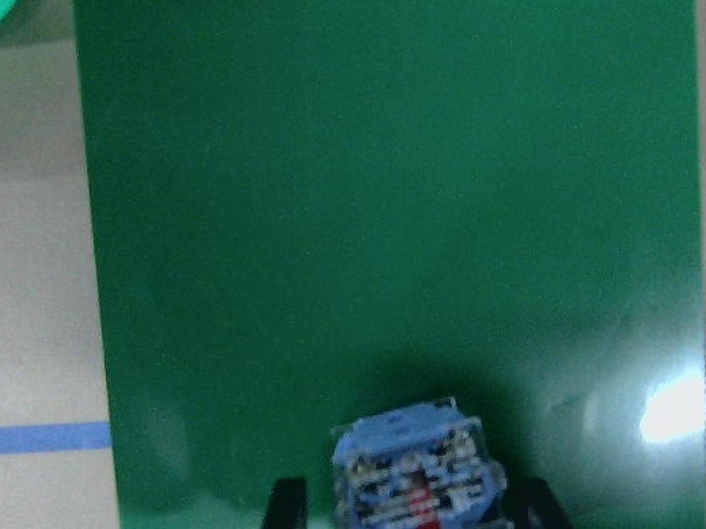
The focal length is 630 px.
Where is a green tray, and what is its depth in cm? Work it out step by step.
Position in the image: (393, 181)
Opposite edges: (100, 281), (699, 263)
Size in the image = √((699 - 100)² + (281 - 263)²) = 599 px
True size ≈ 14.6 cm
Distance = focal length × true size / size in the image = 630 × 14.6 / 599 = 15.4 cm
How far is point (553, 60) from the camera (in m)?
0.15
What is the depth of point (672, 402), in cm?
15.6
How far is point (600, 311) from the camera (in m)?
0.15
